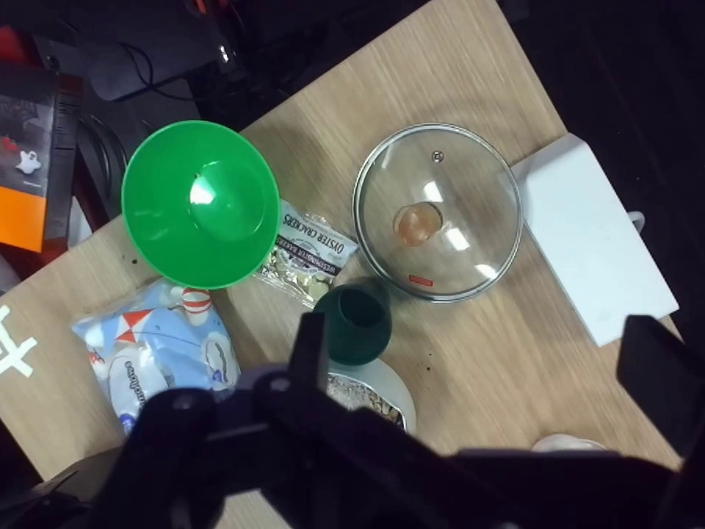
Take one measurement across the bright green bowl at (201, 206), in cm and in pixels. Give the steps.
Physical size ≈ 15.8 cm
Edges: (162, 127), (239, 281)
Size in pixels = √((239 - 162)² + (281 - 127)²) = 172 px
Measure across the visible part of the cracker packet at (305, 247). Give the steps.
Physical size ≈ 8.7 cm
Edges: (282, 289), (322, 218)
Size in pixels = √((322 - 282)² + (289 - 218)²) = 81 px
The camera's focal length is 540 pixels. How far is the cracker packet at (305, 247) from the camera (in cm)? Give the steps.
Depth = focal length × physical size / size in pixels = 540 × 8.7 / 81 = 58.0 cm
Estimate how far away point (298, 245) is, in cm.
55.8
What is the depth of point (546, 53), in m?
1.210
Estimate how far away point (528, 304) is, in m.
0.555
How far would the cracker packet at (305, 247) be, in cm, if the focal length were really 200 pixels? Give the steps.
Depth = focal length × physical size / size in pixels = 200 × 8.7 / 81 = 21.5 cm
